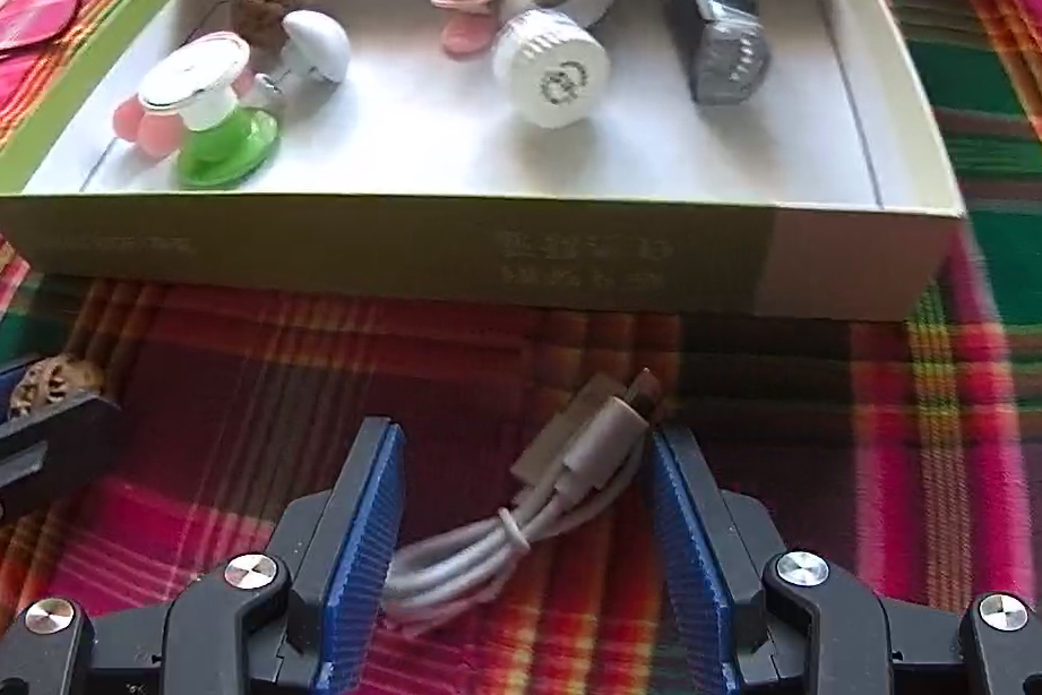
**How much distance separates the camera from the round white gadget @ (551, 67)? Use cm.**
Around 16.6cm.

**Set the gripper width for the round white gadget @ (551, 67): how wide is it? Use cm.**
Approximately 3.1cm.

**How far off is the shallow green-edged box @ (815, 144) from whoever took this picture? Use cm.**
That's 16.7cm.

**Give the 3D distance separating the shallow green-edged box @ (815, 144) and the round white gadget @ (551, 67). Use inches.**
I get 2.8in.

